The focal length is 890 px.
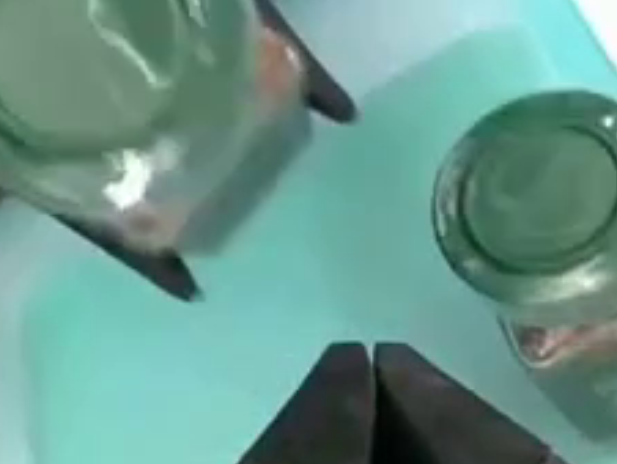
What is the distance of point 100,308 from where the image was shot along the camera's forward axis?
35.8cm

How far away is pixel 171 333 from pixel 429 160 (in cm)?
11.5

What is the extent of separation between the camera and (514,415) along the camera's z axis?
0.265 meters

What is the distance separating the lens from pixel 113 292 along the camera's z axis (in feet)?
1.174

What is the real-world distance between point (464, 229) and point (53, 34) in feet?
0.279

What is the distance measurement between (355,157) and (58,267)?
0.138 m

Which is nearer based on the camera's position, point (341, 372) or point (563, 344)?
point (341, 372)

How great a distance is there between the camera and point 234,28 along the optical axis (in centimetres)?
11.9

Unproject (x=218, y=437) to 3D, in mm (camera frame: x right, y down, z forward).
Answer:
(-31, 71, 309)

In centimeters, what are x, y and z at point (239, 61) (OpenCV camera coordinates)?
(-0.9, -2.3, 12.1)

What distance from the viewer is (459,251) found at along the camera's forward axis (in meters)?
0.168

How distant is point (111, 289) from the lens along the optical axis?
1.178ft

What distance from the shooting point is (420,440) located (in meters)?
0.080

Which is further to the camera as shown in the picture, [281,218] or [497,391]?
[281,218]

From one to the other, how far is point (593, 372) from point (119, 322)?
21.2cm

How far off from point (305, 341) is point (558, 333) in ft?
0.476

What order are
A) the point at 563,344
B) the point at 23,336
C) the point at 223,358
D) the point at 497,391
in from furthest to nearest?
the point at 23,336 > the point at 223,358 > the point at 497,391 > the point at 563,344

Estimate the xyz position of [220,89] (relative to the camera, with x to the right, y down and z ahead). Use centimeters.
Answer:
(-1.2, -1.9, 12.0)

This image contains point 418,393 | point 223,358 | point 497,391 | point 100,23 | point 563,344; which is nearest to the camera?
point 418,393

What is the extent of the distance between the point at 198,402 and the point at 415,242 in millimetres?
95

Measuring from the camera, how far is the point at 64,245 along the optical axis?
1.247 feet

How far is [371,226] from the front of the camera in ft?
1.036

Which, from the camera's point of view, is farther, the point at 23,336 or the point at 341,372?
the point at 23,336
